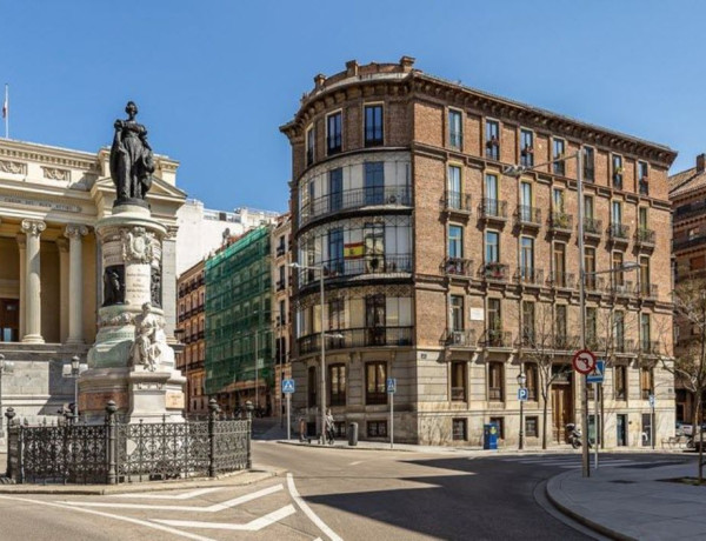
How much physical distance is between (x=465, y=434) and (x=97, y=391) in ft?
106

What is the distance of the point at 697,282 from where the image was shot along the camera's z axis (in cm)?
6056

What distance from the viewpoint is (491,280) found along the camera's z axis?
173 ft

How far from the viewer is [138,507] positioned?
15.6 m

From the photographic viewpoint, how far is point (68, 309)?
2330 inches

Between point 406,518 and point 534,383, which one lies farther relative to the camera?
point 534,383

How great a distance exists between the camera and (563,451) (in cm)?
4350

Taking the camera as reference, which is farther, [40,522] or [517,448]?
[517,448]

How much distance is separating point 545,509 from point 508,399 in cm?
3638

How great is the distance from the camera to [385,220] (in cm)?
4997

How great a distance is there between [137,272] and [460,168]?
32.9m

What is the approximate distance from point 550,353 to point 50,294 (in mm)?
34464

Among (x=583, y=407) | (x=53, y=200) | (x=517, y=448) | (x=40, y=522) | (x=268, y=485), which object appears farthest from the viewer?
(x=53, y=200)

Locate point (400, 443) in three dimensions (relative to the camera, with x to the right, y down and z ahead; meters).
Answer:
(2.57, 9.37, 48.00)

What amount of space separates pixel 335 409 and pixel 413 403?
501cm

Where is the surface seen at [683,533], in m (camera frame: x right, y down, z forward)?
(4.89, 3.90, 13.18)

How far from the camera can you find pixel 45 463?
19469 mm

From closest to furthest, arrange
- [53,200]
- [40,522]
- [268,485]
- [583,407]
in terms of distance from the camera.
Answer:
[40,522], [268,485], [583,407], [53,200]

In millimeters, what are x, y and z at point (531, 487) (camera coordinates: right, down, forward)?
(4368, 5320, 21781)

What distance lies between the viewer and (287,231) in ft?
255

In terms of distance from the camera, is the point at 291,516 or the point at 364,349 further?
the point at 364,349

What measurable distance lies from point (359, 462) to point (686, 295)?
2874 centimetres

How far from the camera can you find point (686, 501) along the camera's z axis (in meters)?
17.1
